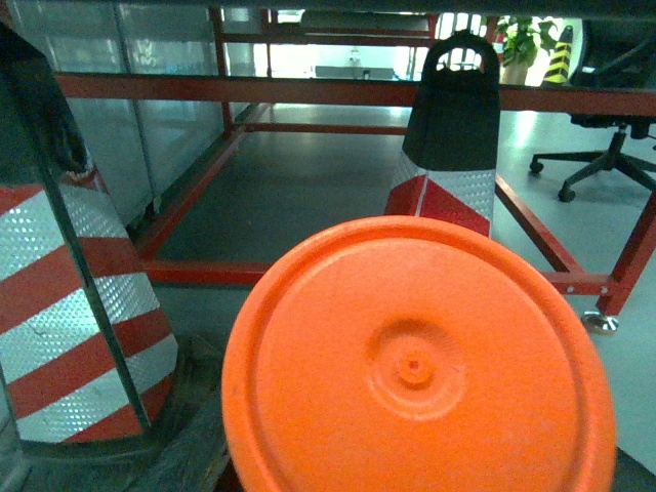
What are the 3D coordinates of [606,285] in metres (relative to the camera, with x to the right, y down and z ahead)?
(0.644, 0.072, 0.974)

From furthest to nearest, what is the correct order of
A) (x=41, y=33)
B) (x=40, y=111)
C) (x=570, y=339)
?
(x=41, y=33)
(x=40, y=111)
(x=570, y=339)

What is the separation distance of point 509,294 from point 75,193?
1.872 feet

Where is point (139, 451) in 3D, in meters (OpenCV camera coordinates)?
(-0.310, 0.313, 0.656)

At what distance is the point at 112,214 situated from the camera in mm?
593

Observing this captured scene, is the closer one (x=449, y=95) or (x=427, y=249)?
(x=427, y=249)

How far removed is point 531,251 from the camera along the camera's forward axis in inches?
53.09

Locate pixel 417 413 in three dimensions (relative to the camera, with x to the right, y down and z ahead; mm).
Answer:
(13, 25, 65)

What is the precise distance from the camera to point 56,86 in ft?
1.635

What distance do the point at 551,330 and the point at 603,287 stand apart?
3.597ft

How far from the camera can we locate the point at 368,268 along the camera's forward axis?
6.5cm

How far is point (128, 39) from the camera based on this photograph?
3.952 ft

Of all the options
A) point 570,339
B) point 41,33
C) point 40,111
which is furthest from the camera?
point 41,33

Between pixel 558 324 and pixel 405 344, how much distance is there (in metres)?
0.023

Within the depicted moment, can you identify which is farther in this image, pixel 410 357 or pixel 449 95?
pixel 449 95

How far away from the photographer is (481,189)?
0.543m

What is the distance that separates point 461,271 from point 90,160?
23.90 inches

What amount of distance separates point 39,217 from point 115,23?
93.0 centimetres

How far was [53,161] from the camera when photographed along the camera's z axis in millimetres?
479

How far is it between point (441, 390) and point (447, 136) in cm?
48.9

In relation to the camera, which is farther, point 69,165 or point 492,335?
point 69,165

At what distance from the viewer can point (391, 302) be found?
0.213 feet

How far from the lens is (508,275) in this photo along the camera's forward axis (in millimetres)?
65
